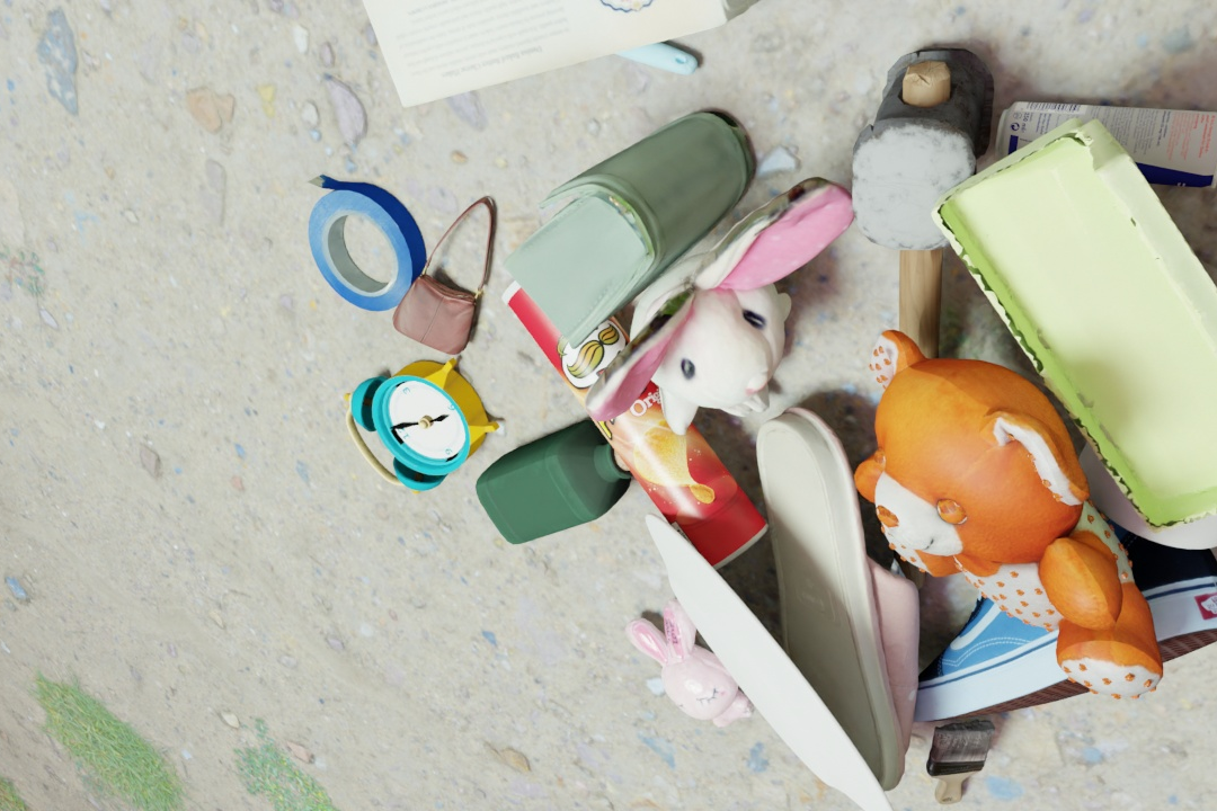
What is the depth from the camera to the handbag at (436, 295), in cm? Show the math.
Opposite edges: (494, 199), (407, 337)
Real size parallel to the image plane: about 11.1 cm
Apparent size = sqrt((494 - 407)^2 + (337 - 199)^2) = 163 px
Focal length: about 1030 px
Depth = focal length * real size / apparent size = 1030 * 11.1 / 163 = 70.1 cm
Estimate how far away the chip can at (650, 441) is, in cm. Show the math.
Opposite edges: (514, 282), (723, 565)
Real size parallel to the image plane: about 22.1 cm
Apparent size = sqrt((723 - 514)^2 + (565 - 282)^2) = 352 px
Depth = focal length * real size / apparent size = 1030 * 22.1 / 352 = 64.7 cm
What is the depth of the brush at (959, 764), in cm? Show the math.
Opposite edges: (967, 720), (947, 804)
Real size parallel to the image plane: about 5.7 cm
Apparent size = sqrt((967 - 947)^2 + (804 - 720)^2) = 86 px
Depth = focal length * real size / apparent size = 1030 * 5.7 / 86 = 68.3 cm
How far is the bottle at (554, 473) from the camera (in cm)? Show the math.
Opposite edges: (487, 513), (615, 457)
Real size parallel to the image plane: about 9.8 cm
Apparent size = sqrt((615 - 487)^2 + (513 - 457)^2) = 140 px
Depth = focal length * real size / apparent size = 1030 * 9.8 / 140 = 72.1 cm
